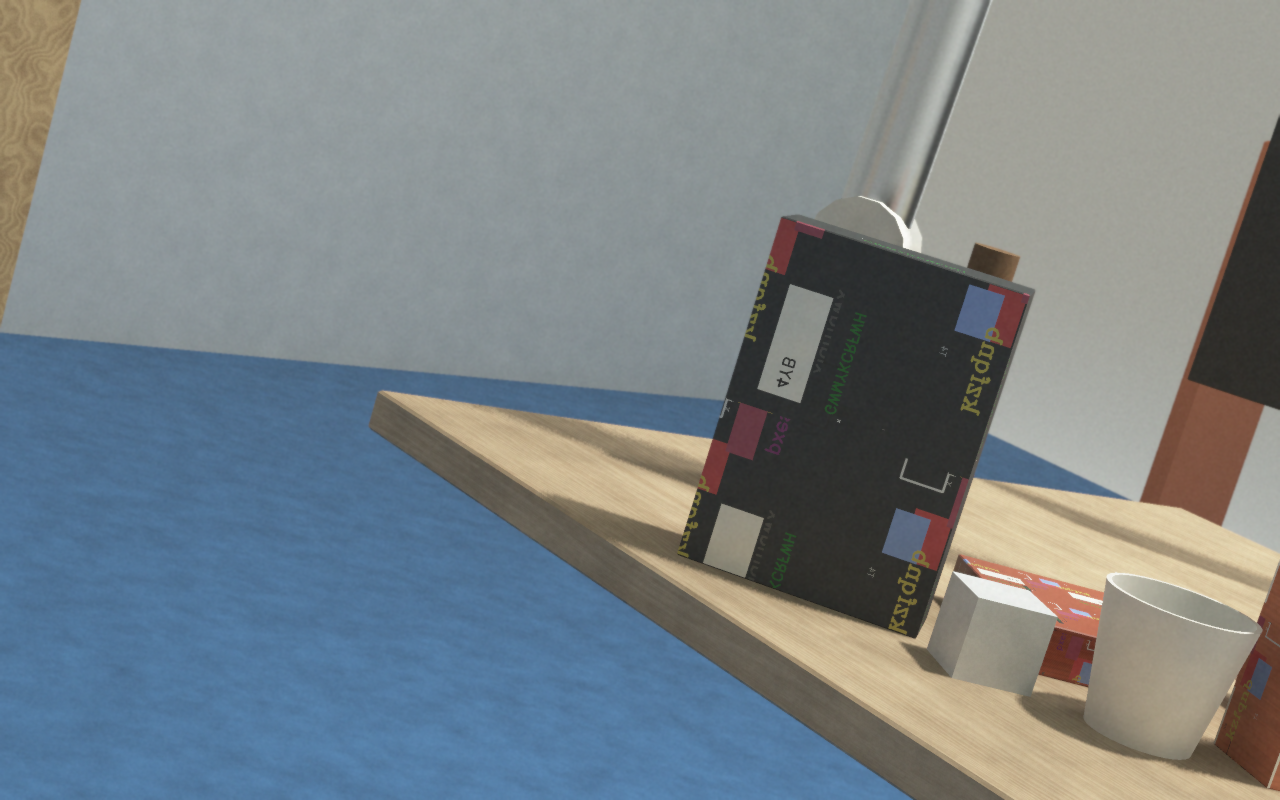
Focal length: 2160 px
Looking at the cup at (1163,664) and the surface at (729,179), the camera sits closer to the cup at (1163,664).
The box at (854,422) lies at roughly 1.30 meters from the camera.
The depth of the block at (991,634) is 1.24 meters.
The 3D distance between the block at (991,634) and the cup at (1163,664) comes to 0.10 meters.
The range from the camera to the surface at (382,211) is 5.20 meters.
Between the surface at (373,88) and the surface at (1034,548), the object deeper in the scene is the surface at (373,88).
The estimated depth of the surface at (1188,757) from the camera is 1.22 meters.
From the lens, the surface at (750,571) is about 1.32 meters away.
